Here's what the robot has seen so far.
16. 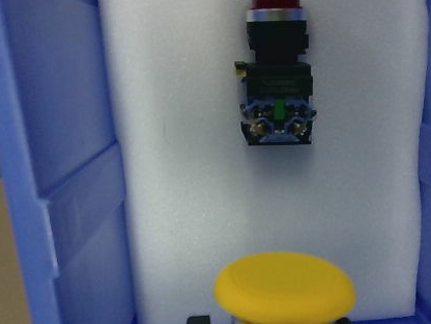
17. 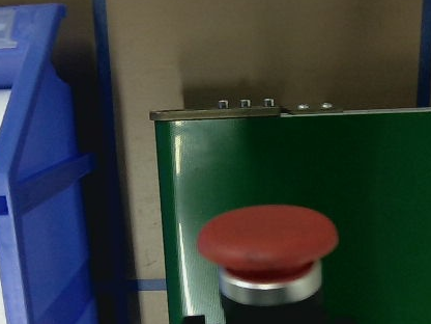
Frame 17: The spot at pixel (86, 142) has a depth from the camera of thirty-eight centimetres.
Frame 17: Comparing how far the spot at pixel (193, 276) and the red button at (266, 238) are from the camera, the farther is the spot at pixel (193, 276).
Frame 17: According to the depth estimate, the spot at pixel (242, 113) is thirty centimetres from the camera.
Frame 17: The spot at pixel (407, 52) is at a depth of thirty-five centimetres.
